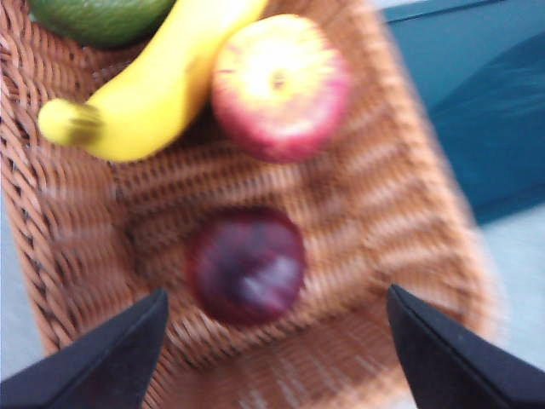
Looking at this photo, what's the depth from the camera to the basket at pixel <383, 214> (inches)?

That's 8.7 in.

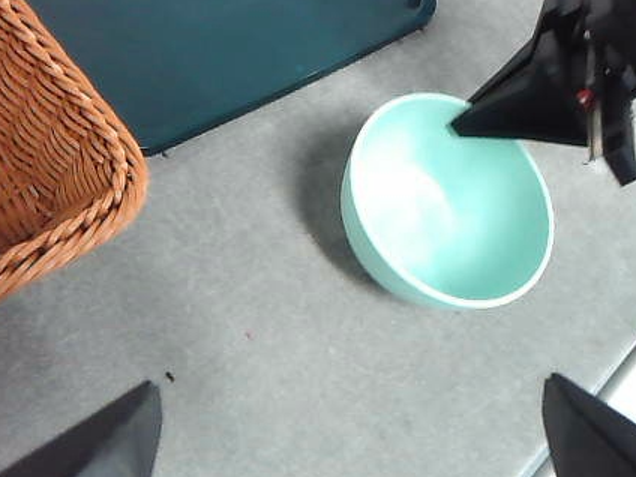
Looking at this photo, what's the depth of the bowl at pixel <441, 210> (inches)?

That's 16.3 in.

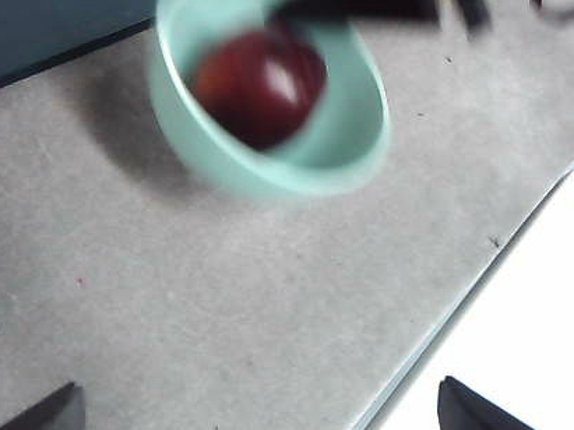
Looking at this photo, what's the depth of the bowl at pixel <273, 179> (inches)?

That's 11.7 in.

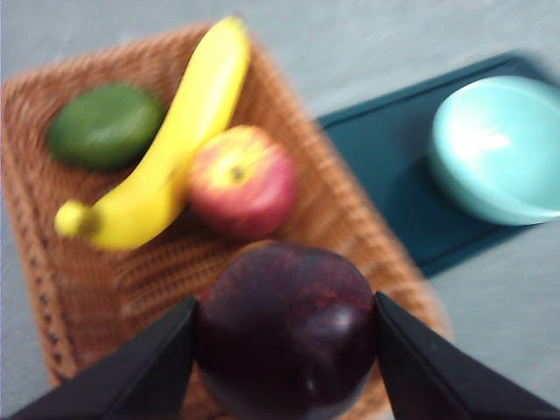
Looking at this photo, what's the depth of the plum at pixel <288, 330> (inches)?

That's 4.0 in.

